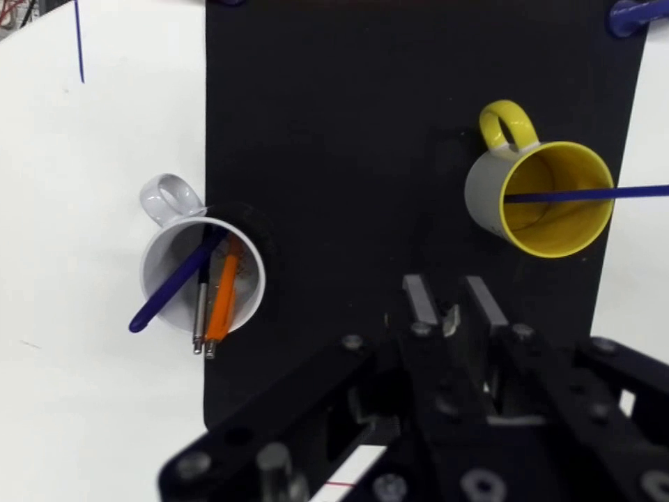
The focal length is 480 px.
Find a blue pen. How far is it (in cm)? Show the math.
Pixel: (194, 260)
Edge pixels: (130, 330), (225, 229)
Size in the image = sqrt((225 - 130)**2 + (330 - 229)**2) = 139 px
True size ~ 10.9 cm
Depth = focal length * true size / size in the image = 480 * 10.9 / 139 = 37.6 cm
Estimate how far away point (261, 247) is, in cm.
40.6
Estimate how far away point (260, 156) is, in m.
0.418
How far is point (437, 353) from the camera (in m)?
0.114
